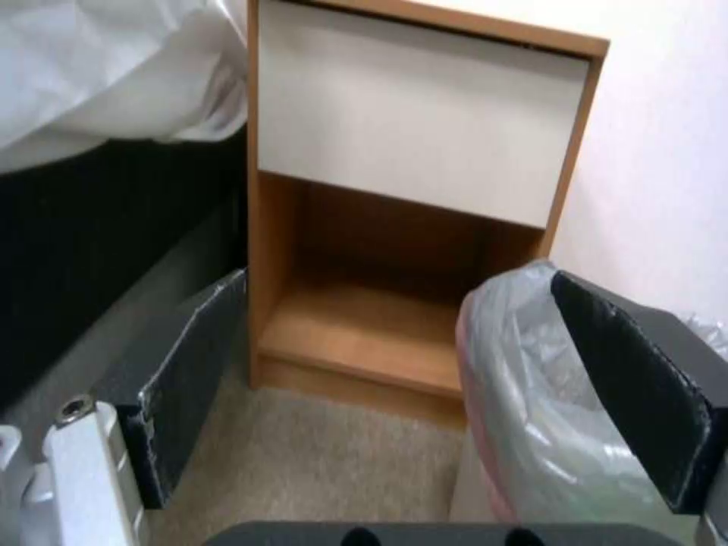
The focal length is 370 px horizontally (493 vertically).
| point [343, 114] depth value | 42.2 cm. |
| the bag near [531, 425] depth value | 21.7 cm. |
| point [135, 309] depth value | 43.1 cm. |
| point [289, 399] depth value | 57.7 cm. |
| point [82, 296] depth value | 31.9 cm. |
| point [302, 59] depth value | 40.7 cm. |
